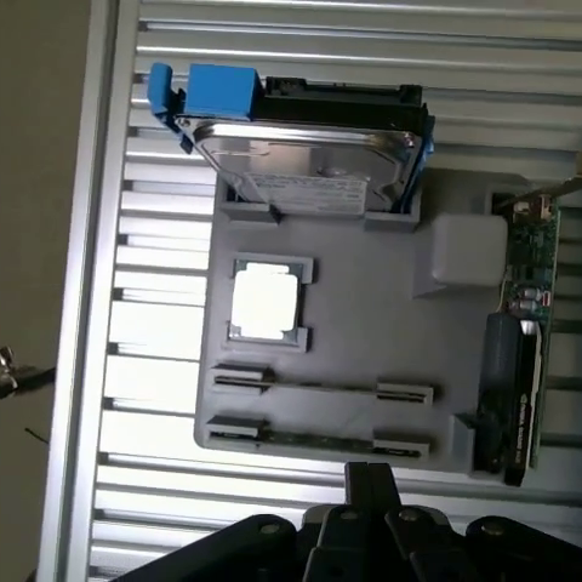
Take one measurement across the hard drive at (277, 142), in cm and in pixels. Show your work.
Real span: about 11.0 cm
Opposite edges: (174, 131), (426, 158)
Span in pixels = sqrt((426 - 174)^2 + (158 - 131)^2) = 253 px
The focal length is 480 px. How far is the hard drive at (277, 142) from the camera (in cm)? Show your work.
Depth = focal length * real span / span in pixels = 480 * 11.0 / 253 = 20.9 cm
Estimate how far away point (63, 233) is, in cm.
129.4
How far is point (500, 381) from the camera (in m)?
0.27
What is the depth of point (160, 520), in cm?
33.9
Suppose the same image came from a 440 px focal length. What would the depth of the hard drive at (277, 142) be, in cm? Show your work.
Depth = focal length * real span / span in pixels = 440 * 11.0 / 253 = 19.1 cm
